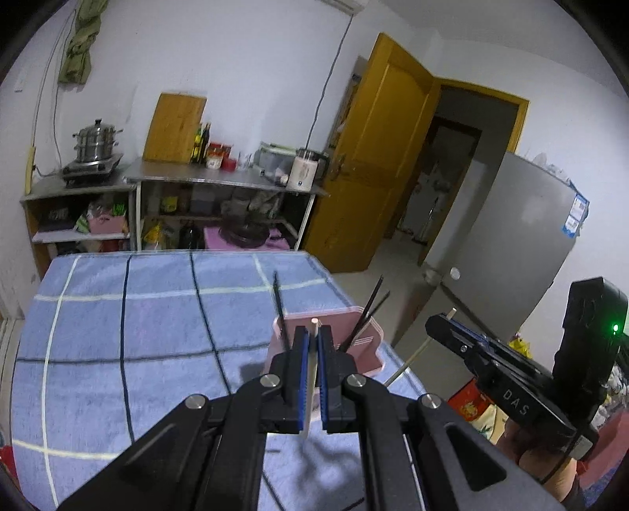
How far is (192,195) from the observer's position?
1328mm

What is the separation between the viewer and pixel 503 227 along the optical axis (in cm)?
82.4

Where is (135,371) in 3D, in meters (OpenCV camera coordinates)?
(-0.266, 0.154, 0.272)

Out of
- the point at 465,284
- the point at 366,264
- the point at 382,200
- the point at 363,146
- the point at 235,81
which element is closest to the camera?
the point at 465,284

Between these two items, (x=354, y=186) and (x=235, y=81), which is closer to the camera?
(x=235, y=81)

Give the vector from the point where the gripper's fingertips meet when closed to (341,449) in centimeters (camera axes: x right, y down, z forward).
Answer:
(4.5, 22.8, 15.3)

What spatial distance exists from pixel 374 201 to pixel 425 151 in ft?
6.515

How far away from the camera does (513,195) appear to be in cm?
76.1

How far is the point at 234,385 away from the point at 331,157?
57.58 inches

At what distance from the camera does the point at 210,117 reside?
47.10 inches

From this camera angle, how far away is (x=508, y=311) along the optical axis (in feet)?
2.650

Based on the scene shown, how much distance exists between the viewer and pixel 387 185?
1793 mm

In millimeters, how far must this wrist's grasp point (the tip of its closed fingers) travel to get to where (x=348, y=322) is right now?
240

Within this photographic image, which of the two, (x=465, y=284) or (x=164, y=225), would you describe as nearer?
(x=465, y=284)

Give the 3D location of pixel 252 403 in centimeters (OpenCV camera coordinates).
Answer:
(-1.8, 4.1, 6.5)

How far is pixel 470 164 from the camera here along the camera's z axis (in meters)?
2.233

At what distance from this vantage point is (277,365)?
89 mm

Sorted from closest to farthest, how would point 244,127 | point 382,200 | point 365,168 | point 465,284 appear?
point 465,284 < point 244,127 < point 365,168 < point 382,200

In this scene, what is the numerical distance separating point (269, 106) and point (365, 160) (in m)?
0.758

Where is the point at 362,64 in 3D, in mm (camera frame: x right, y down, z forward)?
(401, -1613, 1354)

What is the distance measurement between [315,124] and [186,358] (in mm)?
1748

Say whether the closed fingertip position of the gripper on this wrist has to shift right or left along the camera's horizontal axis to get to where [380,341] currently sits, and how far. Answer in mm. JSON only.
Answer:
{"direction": "right", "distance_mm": 99}

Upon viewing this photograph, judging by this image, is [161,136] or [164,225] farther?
[164,225]

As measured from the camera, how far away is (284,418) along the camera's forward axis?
65 mm

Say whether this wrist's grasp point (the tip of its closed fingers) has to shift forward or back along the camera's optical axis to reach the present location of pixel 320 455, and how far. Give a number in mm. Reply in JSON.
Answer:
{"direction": "forward", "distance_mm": 137}

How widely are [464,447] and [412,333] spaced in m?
1.379

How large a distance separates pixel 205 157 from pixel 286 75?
30.82 inches
